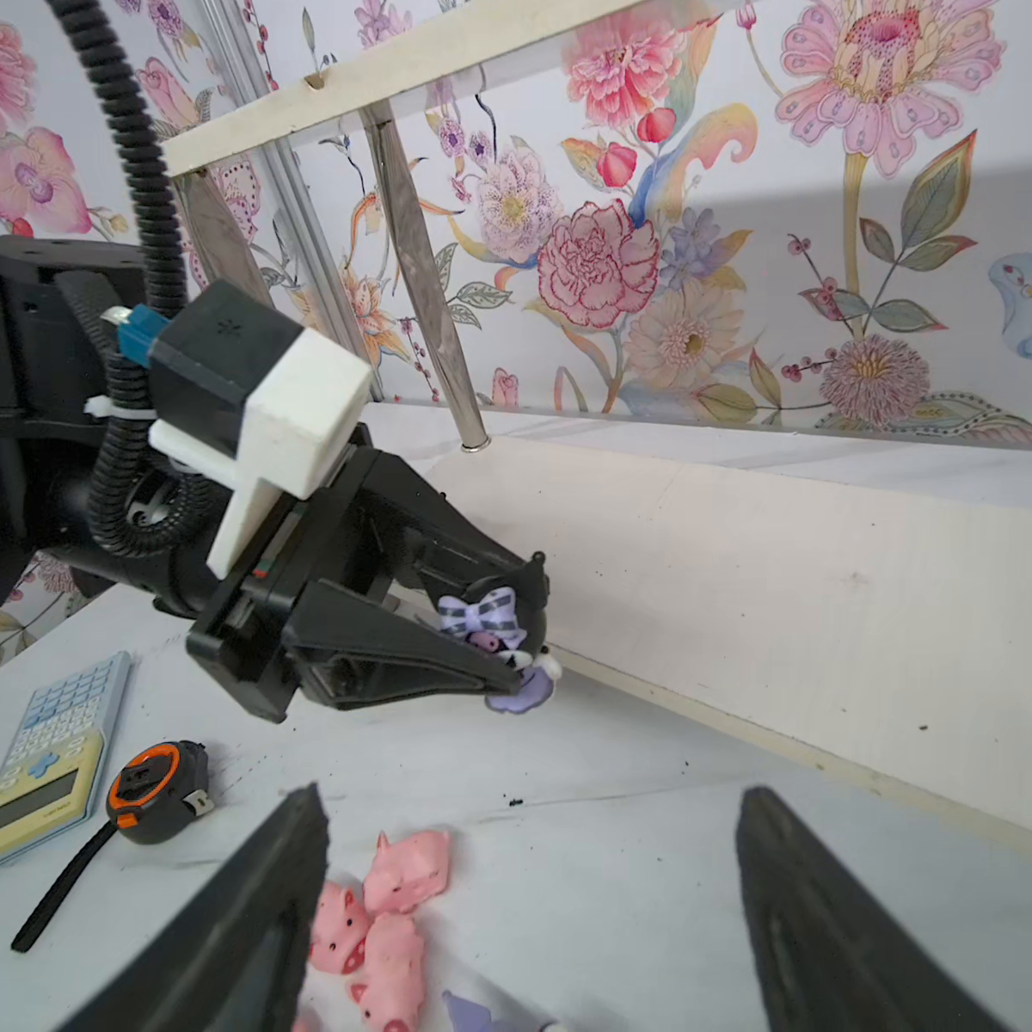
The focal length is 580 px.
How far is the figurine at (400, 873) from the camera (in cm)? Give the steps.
Physical span ~ 4.1 cm
Opposite edges: (368, 873), (448, 873)
Span in the image = 448 - 368 = 80 px
Distance = focal length * physical span / span in the image = 580 * 4.1 / 80 = 29.7 cm
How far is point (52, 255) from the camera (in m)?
0.184
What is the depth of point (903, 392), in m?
0.557
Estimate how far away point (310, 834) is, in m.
0.089
